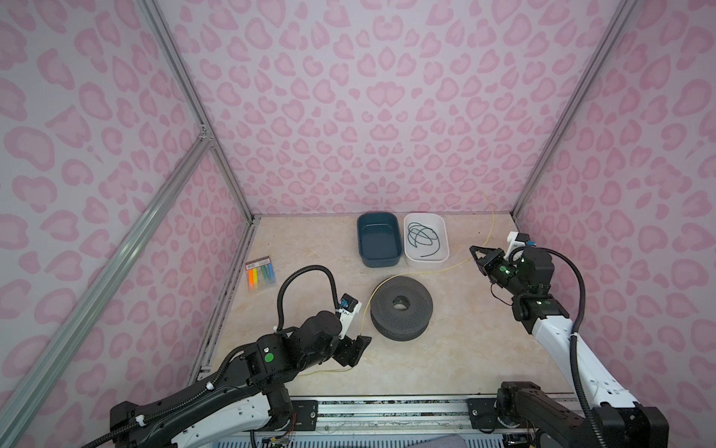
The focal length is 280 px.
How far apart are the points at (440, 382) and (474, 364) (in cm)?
12.0
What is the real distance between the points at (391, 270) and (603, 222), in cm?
67.5
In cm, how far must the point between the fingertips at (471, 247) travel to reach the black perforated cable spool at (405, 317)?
29.1
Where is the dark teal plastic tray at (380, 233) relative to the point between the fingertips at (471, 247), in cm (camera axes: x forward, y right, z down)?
37.1, -24.5, -4.9
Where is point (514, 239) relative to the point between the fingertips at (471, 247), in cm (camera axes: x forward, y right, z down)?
-7.2, 8.6, -2.5
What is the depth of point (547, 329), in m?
0.536
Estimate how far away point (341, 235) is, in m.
1.167
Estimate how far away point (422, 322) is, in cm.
85.2
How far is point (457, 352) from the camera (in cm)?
85.9
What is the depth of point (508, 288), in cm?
67.1
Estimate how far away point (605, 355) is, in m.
0.814
